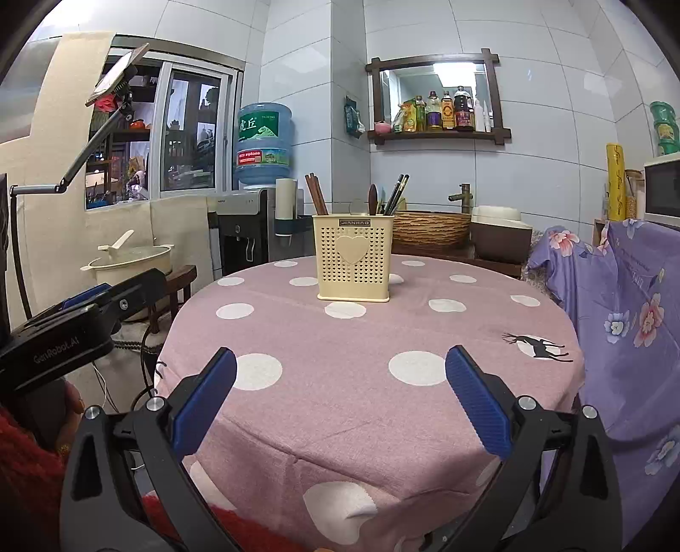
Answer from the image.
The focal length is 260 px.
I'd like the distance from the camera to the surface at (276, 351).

About 31.0 centimeters

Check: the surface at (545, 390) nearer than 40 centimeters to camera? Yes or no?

Yes

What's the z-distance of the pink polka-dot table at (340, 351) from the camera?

About 31.3 centimeters

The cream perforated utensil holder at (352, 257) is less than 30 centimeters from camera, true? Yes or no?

No

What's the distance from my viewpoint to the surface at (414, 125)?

About 113.5 centimeters

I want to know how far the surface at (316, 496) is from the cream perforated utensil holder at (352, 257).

About 37.0 centimeters

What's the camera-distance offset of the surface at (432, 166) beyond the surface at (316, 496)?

About 108.8 centimeters

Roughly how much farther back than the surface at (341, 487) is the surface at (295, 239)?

About 104.7 centimeters

